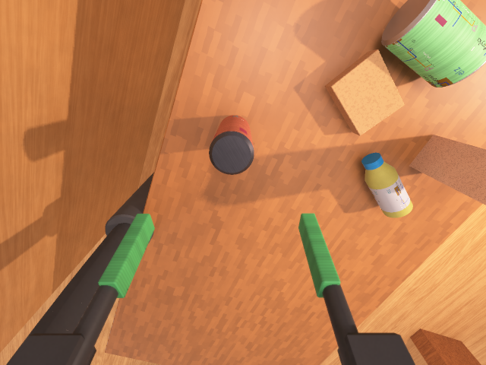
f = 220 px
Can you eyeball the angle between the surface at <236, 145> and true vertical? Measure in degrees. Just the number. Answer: 90
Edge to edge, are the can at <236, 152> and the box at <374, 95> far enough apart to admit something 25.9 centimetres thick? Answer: No.
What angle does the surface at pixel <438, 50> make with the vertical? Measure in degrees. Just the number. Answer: 56
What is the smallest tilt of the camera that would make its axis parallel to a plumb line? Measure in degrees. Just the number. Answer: 25
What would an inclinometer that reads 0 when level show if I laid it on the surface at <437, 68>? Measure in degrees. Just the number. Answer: 57
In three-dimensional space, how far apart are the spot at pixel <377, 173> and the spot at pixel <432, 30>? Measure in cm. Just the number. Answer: 19.7
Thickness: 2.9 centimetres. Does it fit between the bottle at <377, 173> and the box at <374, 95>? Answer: Yes.
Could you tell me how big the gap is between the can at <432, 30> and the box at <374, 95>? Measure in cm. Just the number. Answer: 0.7
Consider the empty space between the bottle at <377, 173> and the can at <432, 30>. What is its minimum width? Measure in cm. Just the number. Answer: 11.4
